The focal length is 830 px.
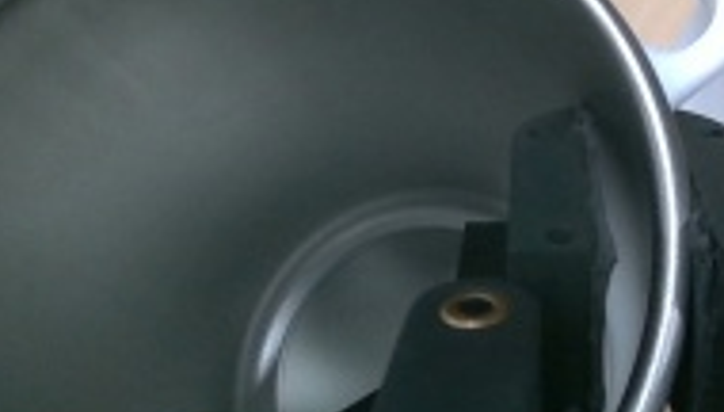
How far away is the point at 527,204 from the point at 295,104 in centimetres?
9.1

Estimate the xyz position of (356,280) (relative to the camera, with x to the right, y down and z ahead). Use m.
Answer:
(0.000, 0.015, 0.181)

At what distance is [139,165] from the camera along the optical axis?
16.1cm

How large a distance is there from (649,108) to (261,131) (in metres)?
0.097

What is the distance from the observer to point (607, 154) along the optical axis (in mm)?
108

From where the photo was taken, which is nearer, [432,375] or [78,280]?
[432,375]

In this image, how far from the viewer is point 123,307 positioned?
16.4 cm

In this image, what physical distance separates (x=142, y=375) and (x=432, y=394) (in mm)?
113

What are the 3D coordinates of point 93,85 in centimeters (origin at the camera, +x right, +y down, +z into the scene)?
(-4.3, -2.0, 14.6)

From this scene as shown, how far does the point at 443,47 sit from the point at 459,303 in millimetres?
83

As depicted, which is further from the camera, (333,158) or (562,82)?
(333,158)

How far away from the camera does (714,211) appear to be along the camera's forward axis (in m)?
0.079

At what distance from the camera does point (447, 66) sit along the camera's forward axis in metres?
0.153

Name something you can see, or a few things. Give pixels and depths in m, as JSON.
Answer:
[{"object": "steel cup", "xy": [207, 223], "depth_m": 0.175}]

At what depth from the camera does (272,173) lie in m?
0.176

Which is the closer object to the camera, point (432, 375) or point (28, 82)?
point (432, 375)

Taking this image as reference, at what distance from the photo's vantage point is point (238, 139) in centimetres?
17.1

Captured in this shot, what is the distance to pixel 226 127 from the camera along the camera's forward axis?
0.169 metres
